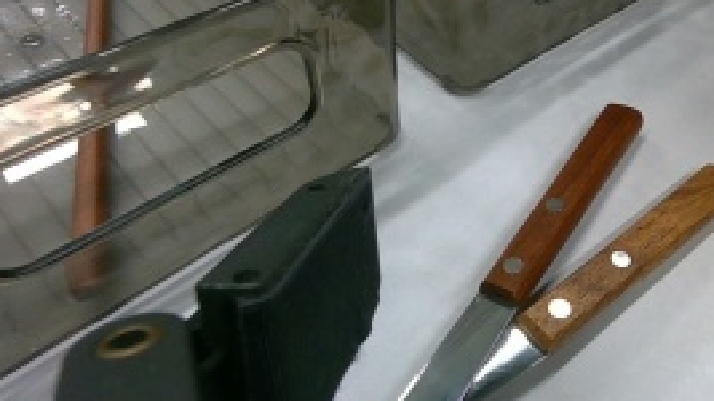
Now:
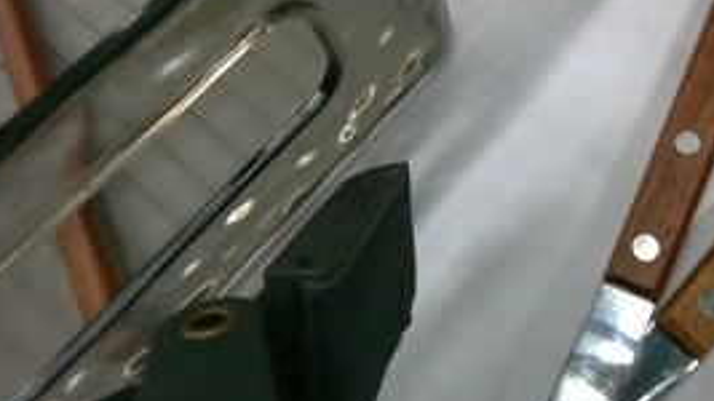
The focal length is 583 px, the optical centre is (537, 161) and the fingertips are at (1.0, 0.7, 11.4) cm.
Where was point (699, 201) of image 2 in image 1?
[562, 245]
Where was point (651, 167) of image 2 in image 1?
[528, 218]
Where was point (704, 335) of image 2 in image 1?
[550, 329]
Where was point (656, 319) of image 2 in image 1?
[515, 317]
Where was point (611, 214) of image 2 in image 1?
[496, 257]
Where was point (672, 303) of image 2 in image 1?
[528, 306]
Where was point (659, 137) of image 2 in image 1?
[537, 204]
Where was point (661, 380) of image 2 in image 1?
[509, 364]
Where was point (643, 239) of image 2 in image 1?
[512, 259]
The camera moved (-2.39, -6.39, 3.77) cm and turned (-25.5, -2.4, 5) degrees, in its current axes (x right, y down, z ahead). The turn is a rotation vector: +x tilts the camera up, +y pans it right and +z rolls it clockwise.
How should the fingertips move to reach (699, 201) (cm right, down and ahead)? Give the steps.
Same point in image 1: (562, 245)
Lens distortion: small
With the camera's turn undone = (562, 245) rotated by (25.5, 2.4, -5) degrees = (584, -24)
Disparity in y = -24 - 201 = -225 px
Pixels from centre = -24 - 161 = -185 px
Depth = (focal length * move down - pixels from centre * move ahead) / disparity = (583 * (-6.39) - (-185) * 3.77) / (-225) = (-3725.37 - (-697.45)) / (-225) = -3027.92 / (-225) = 13.5 cm
Right of the camera = (x - centre x) * depth / focal length = (699 - 537) * 13.5 / 583 = 3.8 cm
Down from the camera = (y - centre y) * depth / focal length = (201 - 161) * 13.5 / 583 = 0.9 cm
From the fingertips = (right, down, depth) - fingertips = (3.8, 0.9, 13.5) - (1.0, 0.7, 11.4) = (2.8, 0.2, 2.1) cm
Between the fingers? no
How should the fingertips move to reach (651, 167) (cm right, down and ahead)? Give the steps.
Same point in image 1: (528, 218)
Lens distortion: small
With the camera's turn undone = (528, 218) rotated by (25.5, 2.4, -5) degrees = (546, -50)
Disparity in y = -50 - 167 = -217 px
Pixels from centre = -50 - 161 = -211 px
Depth = (focal length * move down - pixels from centre * move ahead) / disparity = (583 * (-6.39) - (-211) * 3.77) / (-217) = (-3725.37 - (-795.47)) / (-217) = -2929.9 / (-217) = 13.5 cm
Right of the camera = (x - centre x) * depth / focal length = (651 - 537) * 13.5 / 583 = 2.6 cm
Down from the camera = (y - centre y) * depth / focal length = (167 - 161) * 13.5 / 583 = 0.1 cm
From the fingertips = (right, down, depth) - fingertips = (2.6, 0.1, 13.5) - (1.0, 0.7, 11.4) = (1.6, -0.6, 2.1) cm
Between the fingers? no
